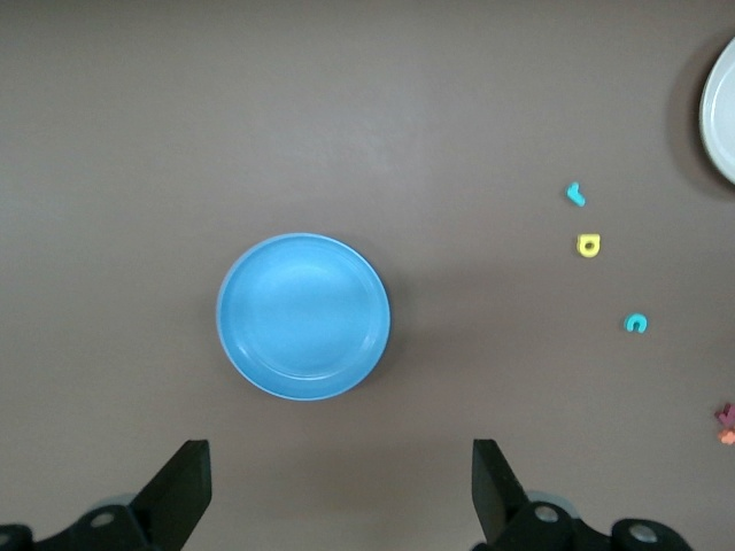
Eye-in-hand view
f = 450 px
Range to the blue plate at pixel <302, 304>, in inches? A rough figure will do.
21
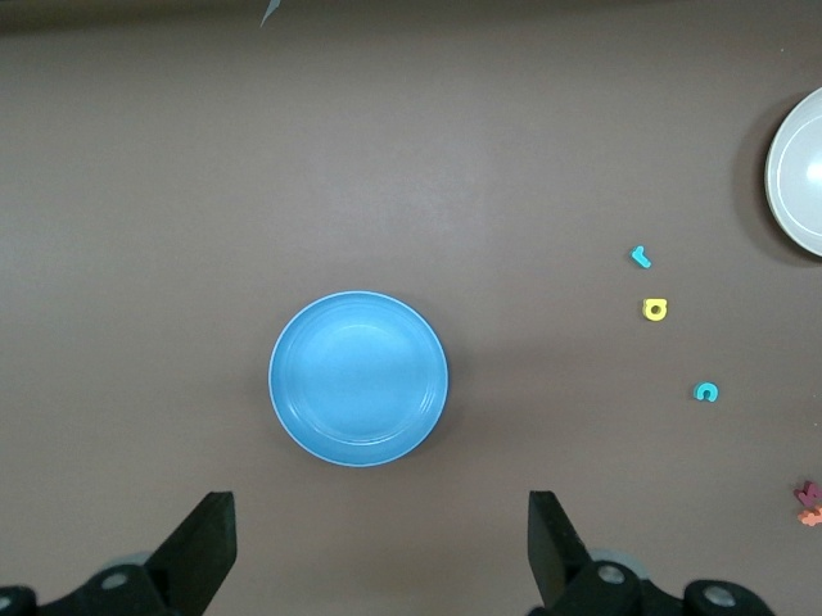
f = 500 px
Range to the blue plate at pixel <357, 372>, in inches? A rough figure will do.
22
